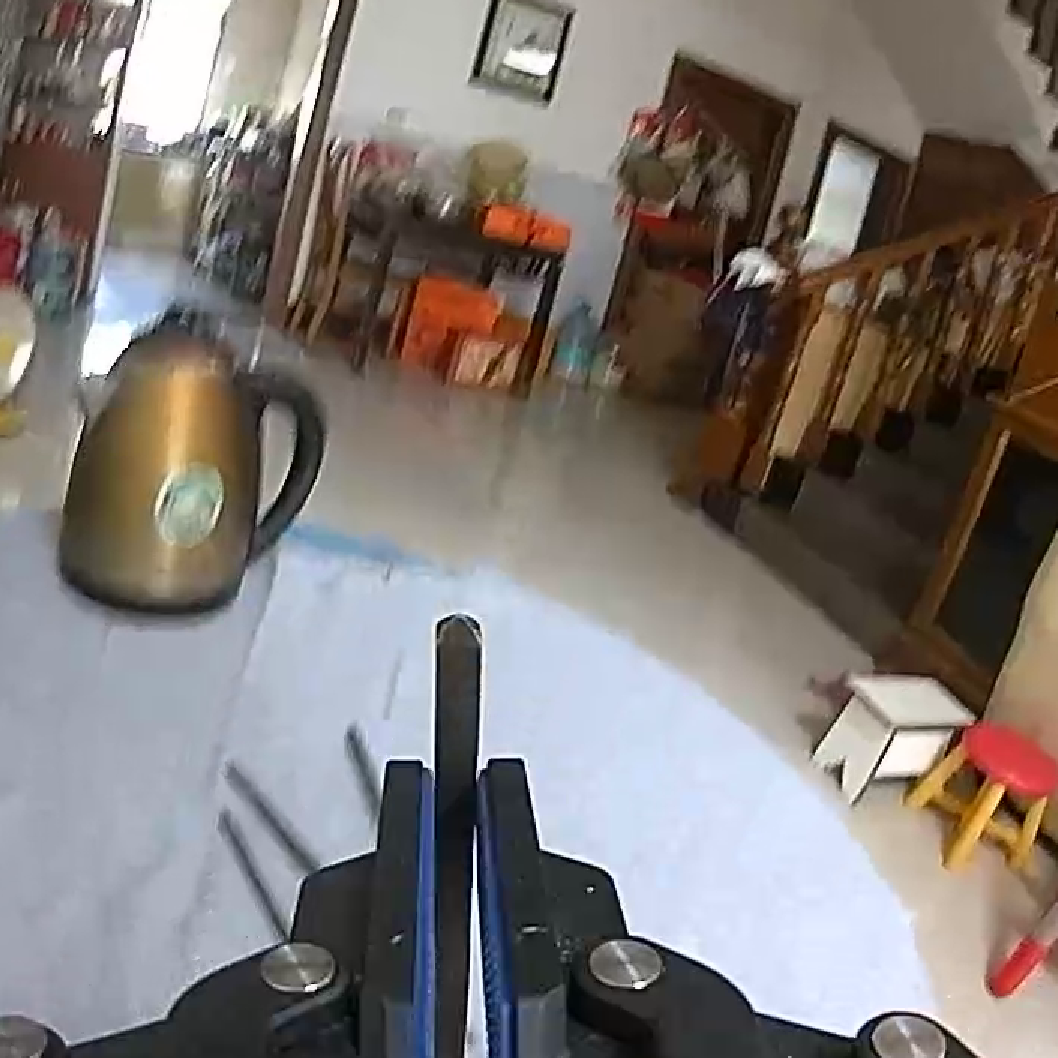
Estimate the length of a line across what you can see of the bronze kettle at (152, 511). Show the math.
True span: about 21.9 cm
Endpoints: (93, 600), (250, 368)
Span in the image = sqrt((250 - 93)^2 + (600 - 368)^2) = 280 px
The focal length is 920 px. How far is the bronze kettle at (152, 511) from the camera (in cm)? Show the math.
Distance from the camera = focal length * true span / span in the image = 920 * 21.9 / 280 = 72.0 cm
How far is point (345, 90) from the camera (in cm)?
418.7
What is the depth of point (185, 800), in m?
0.523
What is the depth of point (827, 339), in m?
3.131
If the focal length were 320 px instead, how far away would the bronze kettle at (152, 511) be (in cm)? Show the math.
Distance from the camera = focal length * true span / span in the image = 320 * 21.9 / 280 = 25.0 cm
